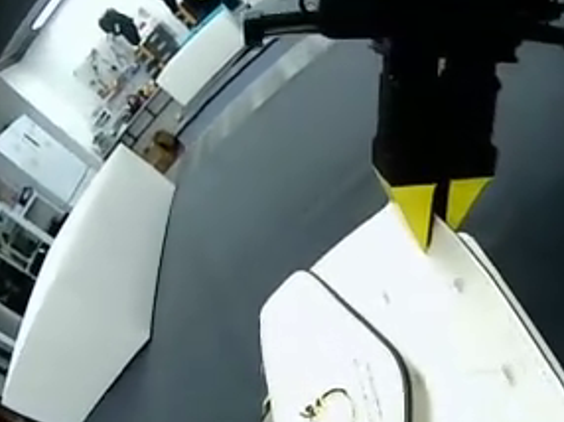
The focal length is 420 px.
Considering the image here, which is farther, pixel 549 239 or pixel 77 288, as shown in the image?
pixel 77 288

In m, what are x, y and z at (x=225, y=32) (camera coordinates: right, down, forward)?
(-0.240, -0.651, 1.432)

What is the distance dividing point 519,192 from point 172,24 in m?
5.309

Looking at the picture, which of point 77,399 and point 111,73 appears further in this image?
point 111,73

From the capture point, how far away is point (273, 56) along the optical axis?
1.080 meters

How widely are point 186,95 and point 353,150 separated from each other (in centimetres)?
122.6

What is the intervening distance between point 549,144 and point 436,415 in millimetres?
199

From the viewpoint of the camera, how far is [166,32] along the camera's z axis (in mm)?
4764

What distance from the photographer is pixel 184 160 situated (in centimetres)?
91.8

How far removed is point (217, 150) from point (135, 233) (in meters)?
0.219

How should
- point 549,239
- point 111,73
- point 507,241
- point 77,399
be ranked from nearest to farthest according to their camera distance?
1. point 549,239
2. point 507,241
3. point 77,399
4. point 111,73

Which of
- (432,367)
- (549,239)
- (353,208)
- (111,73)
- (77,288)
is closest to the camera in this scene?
(432,367)

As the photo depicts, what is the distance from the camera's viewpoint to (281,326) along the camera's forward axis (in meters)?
0.233

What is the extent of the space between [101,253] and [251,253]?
9.65 inches

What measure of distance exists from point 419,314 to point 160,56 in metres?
5.397

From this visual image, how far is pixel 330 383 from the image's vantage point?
0.596 ft

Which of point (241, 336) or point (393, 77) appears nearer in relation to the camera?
point (393, 77)

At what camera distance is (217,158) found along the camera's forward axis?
2.368 feet

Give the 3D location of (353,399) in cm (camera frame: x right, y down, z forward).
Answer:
(2.9, 8.1, 16.6)

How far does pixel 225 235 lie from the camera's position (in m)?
0.497

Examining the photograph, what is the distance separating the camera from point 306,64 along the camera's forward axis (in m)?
0.719

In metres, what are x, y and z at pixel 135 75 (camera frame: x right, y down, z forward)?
(-1.998, -1.792, 5.063)

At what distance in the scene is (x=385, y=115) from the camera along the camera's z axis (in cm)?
16.5
